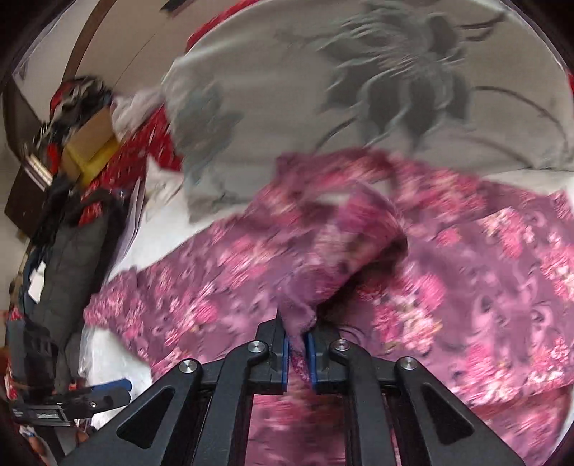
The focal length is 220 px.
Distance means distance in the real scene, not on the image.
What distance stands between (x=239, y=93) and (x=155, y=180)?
429 millimetres

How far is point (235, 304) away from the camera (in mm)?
186

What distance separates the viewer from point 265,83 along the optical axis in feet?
0.652

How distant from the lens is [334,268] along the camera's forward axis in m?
0.109

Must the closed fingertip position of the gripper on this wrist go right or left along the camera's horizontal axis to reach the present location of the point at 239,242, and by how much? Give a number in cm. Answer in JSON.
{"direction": "left", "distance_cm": 5.5}

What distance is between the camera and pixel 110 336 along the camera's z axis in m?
0.262

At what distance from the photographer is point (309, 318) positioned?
0.097m

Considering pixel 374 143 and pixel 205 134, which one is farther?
pixel 205 134

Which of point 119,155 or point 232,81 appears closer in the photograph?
point 232,81

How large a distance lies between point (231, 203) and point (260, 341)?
0.240 metres

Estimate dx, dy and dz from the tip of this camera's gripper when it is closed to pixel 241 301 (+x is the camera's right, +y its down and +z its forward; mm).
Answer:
(-43, 14, 56)

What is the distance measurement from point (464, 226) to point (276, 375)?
177 mm

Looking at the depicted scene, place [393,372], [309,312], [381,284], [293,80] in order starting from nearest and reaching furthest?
1. [393,372]
2. [309,312]
3. [381,284]
4. [293,80]

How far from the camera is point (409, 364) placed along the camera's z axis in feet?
0.212

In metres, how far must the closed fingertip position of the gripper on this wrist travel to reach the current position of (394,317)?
0.072

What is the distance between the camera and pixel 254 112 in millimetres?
223

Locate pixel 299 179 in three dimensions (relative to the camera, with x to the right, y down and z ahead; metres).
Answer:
(0.009, -0.066, 0.218)

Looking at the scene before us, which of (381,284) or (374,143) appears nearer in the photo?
(381,284)

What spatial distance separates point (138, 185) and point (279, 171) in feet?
1.893

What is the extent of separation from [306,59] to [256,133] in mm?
107

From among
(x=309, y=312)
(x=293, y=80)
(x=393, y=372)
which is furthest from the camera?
(x=293, y=80)

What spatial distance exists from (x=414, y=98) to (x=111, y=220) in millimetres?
680

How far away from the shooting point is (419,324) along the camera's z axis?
0.410 ft

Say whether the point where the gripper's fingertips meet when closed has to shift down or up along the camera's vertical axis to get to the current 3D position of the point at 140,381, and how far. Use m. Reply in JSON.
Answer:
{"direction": "down", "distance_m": 0.139}

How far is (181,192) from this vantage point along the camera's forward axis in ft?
1.500

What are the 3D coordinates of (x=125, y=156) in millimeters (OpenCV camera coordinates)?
(-541, -286, 533)

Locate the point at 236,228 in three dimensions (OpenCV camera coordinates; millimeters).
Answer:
(-62, -17, 248)
